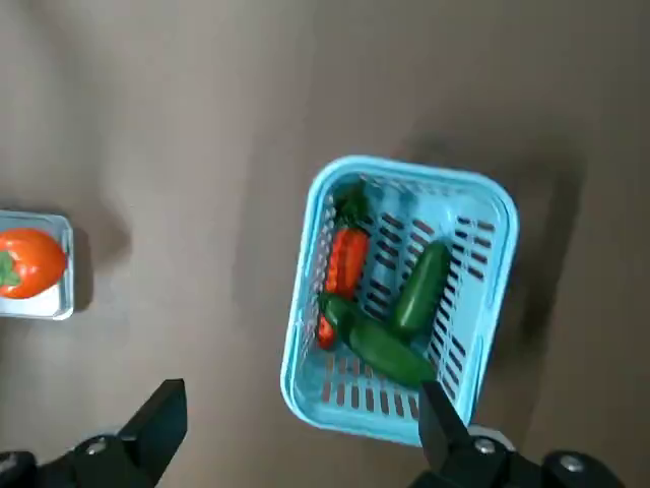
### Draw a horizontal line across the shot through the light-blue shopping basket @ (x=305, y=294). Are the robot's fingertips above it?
no

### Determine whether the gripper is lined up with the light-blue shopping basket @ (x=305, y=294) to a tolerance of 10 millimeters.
no

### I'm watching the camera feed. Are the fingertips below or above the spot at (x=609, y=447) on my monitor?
above

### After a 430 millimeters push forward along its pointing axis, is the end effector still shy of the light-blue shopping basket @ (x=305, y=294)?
no

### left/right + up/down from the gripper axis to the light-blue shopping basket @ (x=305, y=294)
14 millimeters to the left / 23 millimeters down

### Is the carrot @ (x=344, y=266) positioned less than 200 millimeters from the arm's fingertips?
no

